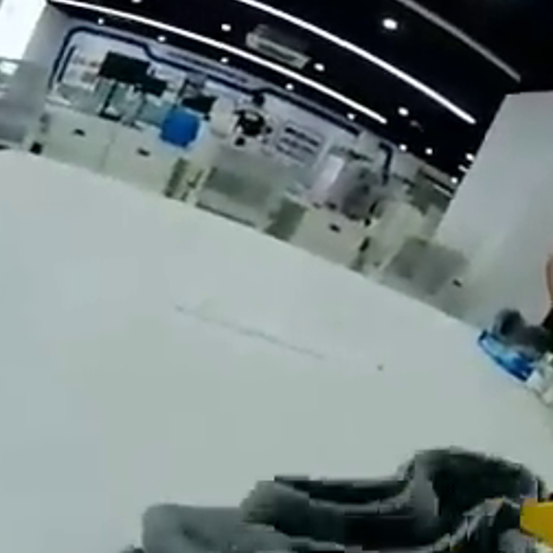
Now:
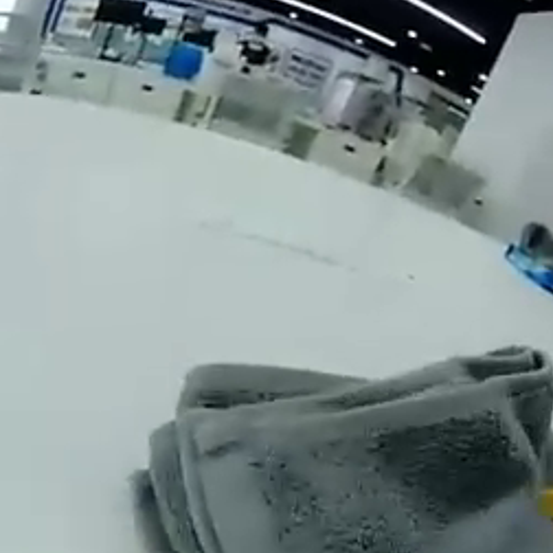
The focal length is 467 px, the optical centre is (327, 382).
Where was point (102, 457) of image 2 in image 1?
[94, 531]
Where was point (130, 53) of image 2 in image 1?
[130, 113]
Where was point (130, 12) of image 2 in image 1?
[133, 71]
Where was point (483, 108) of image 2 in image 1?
[467, 188]
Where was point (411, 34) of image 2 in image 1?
[402, 111]
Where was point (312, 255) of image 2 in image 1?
[289, 347]
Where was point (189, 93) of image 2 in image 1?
[183, 161]
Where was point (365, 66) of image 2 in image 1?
[355, 143]
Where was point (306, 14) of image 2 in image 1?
[302, 86]
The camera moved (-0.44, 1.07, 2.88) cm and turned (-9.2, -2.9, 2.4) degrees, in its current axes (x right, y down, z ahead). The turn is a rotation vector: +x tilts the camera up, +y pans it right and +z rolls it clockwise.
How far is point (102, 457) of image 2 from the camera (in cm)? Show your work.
Match in image 1: (94, 531)
Lens distortion: too large to triangulate
Estimated depth: about 15.5 cm
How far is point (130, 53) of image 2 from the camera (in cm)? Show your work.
Match in image 1: (130, 113)
Lens distortion: too large to triangulate
Estimated depth: about 408.4 cm
